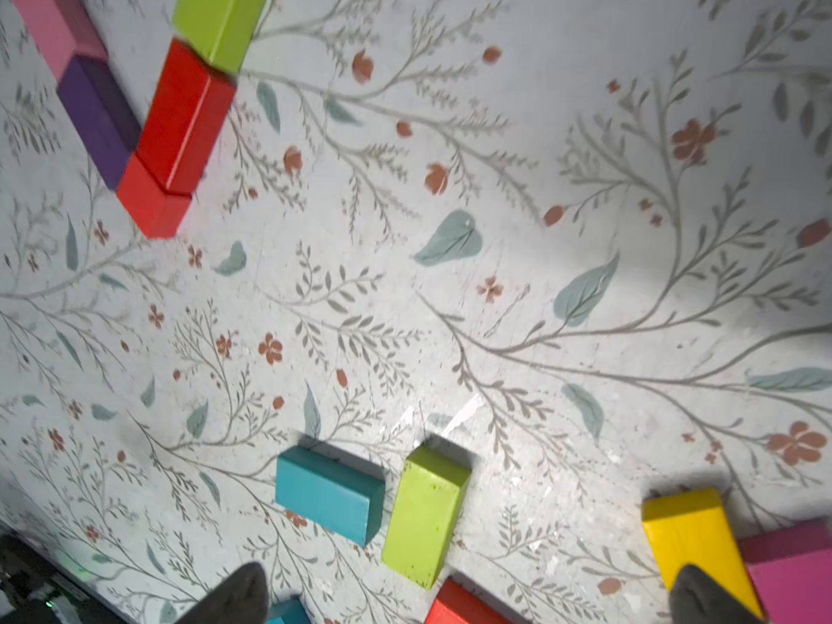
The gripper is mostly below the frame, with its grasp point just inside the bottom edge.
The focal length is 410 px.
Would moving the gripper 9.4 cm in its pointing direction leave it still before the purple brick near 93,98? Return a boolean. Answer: True
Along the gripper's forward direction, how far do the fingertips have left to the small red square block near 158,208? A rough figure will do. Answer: About 16 cm, forward only.
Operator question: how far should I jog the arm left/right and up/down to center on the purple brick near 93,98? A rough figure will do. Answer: The move is 20 cm to the left and 10 cm up.
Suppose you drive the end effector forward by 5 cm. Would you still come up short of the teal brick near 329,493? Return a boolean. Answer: True
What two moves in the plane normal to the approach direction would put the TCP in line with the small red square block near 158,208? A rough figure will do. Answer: Jog 17 cm to the left and 5 cm up.
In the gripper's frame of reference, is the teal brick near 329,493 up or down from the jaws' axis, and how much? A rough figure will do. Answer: The TCP, moving up or down in gripper coordinates to center on the teal brick near 329,493, needs to go 7 cm down.
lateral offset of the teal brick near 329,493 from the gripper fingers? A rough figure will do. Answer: 8 cm to the left, approximately.
